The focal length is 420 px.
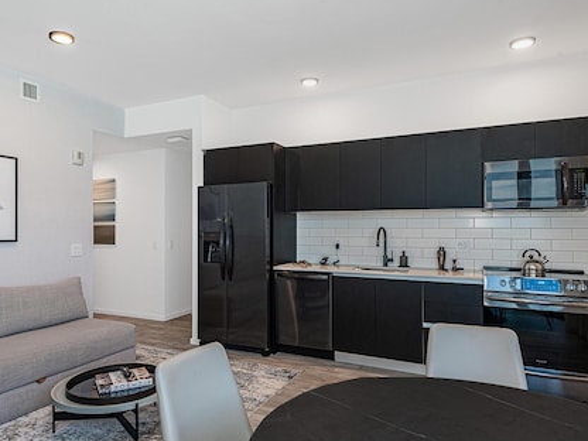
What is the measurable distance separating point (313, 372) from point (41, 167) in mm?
3283

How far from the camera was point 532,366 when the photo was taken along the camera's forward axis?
3499 mm

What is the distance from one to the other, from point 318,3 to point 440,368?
90.6 inches

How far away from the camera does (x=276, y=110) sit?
501cm

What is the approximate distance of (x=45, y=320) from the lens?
350 cm

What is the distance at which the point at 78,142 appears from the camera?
4.31 m

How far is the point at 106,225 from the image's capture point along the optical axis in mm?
6275

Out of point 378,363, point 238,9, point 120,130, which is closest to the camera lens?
point 238,9

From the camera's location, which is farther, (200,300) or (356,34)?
(200,300)

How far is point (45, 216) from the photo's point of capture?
3940mm

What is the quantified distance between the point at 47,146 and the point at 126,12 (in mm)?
1944

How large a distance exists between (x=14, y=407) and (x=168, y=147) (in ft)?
12.6

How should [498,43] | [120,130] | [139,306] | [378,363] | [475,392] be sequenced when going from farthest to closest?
[139,306]
[120,130]
[378,363]
[498,43]
[475,392]

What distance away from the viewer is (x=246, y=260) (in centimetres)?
441

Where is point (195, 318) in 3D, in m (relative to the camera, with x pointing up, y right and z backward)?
(-1.12, -1.14, -4.72)

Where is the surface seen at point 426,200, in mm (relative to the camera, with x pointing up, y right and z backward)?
(197, 1233, -4065)

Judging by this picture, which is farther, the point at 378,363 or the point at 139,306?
the point at 139,306

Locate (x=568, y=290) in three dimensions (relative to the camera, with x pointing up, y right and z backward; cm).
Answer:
(-53, 206, -335)

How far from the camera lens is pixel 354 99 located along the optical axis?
4660 mm

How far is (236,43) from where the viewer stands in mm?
3302

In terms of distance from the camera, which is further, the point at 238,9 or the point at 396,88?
the point at 396,88

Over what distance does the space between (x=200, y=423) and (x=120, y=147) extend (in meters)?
5.09

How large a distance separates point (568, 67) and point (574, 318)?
2180mm
